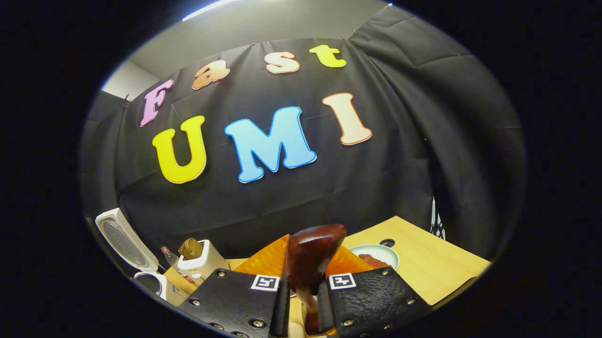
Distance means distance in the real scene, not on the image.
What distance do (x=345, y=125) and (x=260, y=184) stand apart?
18.36 inches

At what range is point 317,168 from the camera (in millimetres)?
619

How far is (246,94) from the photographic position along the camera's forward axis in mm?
582

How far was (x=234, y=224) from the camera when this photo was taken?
1.872ft

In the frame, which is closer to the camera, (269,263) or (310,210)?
(269,263)

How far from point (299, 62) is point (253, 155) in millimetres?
637

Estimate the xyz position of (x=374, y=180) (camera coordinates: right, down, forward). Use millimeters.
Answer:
(324, 40, 621)

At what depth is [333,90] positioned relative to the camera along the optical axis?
2.074 ft

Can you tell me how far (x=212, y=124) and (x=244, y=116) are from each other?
153 mm

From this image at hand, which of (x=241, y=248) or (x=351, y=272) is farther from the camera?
(x=241, y=248)

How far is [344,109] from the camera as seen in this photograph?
24.69 inches

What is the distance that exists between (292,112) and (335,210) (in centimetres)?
51.7

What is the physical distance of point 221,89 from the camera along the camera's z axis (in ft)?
1.83

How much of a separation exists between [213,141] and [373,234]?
770 millimetres

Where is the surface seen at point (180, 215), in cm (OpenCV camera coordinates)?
(-57.2, 23.1, 51.8)

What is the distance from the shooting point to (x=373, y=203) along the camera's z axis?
62.4 cm

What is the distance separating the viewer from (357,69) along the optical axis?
644 millimetres

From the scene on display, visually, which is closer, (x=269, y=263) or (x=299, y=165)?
(x=269, y=263)

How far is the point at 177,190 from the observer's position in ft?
1.70

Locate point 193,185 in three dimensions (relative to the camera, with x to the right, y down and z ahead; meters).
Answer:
(-0.474, 0.065, 0.539)

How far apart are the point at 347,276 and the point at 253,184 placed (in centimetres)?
57.2
